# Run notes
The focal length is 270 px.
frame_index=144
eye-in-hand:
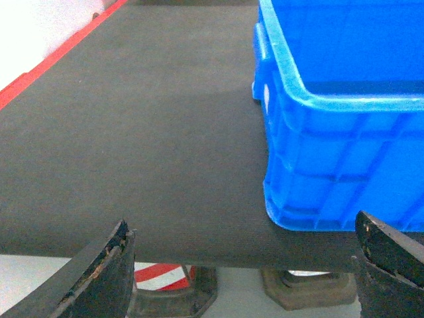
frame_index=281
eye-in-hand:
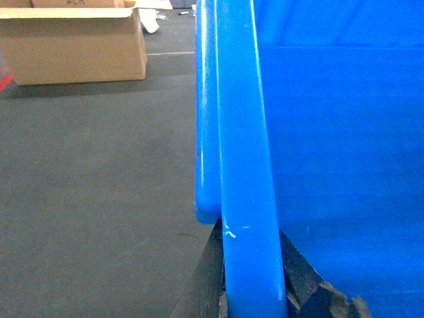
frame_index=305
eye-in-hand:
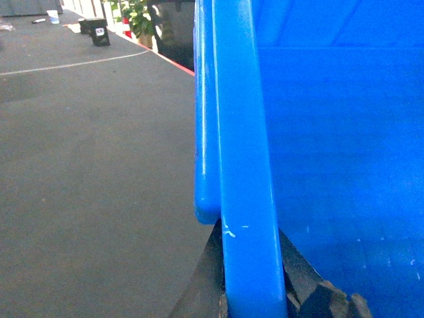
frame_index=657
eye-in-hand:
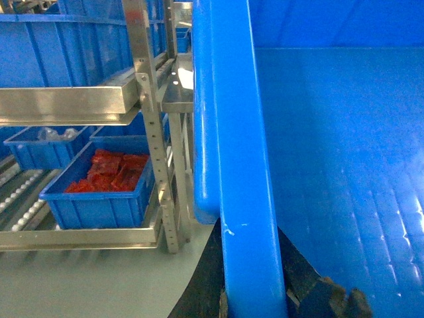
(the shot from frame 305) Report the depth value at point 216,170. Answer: 8.0 cm
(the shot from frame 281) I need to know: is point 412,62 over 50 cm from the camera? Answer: No
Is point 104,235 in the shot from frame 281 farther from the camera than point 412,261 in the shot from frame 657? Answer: Yes
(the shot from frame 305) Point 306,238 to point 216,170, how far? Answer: 17.9 cm
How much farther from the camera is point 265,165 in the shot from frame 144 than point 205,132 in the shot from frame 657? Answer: 27.9 cm
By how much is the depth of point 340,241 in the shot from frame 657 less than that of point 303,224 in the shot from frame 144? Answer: 5.4 cm
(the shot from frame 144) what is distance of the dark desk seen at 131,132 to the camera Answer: 42.8 cm
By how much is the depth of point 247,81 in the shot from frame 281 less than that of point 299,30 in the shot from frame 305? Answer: 19.6 cm
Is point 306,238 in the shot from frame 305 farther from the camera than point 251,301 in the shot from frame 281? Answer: Yes
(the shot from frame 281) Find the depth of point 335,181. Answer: 24.3 cm
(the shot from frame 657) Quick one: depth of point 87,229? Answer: 98.8 cm
